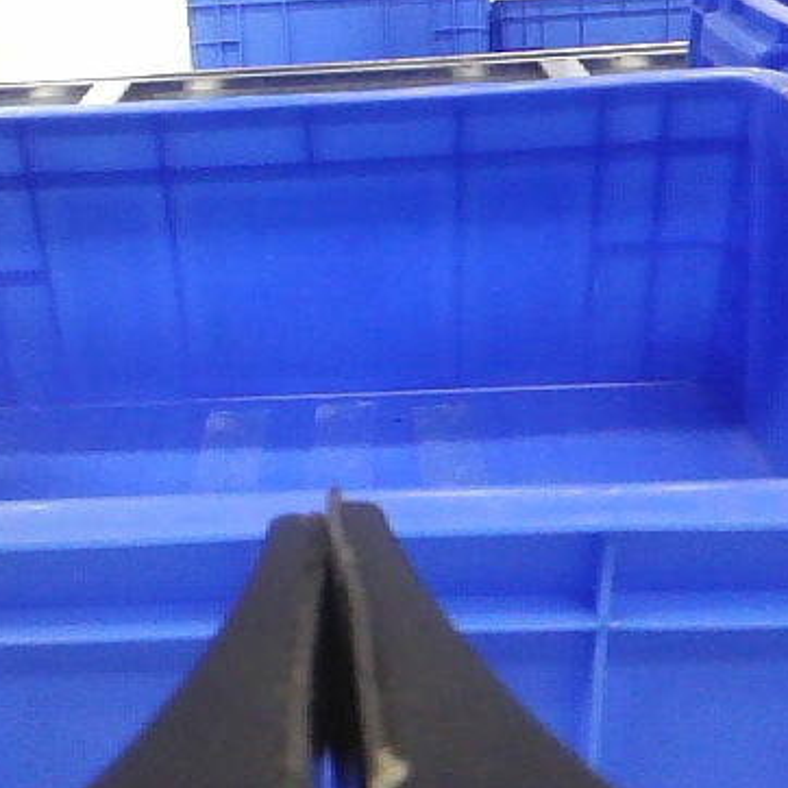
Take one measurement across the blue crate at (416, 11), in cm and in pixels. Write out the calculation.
Real size ≈ 41.6 cm
Opposite edges: (190, 27), (487, 9)
Size in pixels = sqrt((487 - 190)^2 + (27 - 9)^2) = 298 px
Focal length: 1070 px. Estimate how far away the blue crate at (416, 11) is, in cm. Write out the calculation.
Distance = focal length * real size / size in pixels = 1070 * 41.6 / 298 = 149.4 cm
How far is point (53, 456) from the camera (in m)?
0.52
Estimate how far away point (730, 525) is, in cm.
20.4
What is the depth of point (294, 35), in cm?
150.0
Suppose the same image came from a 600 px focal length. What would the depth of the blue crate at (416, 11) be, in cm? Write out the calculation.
Distance = focal length * real size / size in pixels = 600 * 41.6 / 298 = 83.8 cm
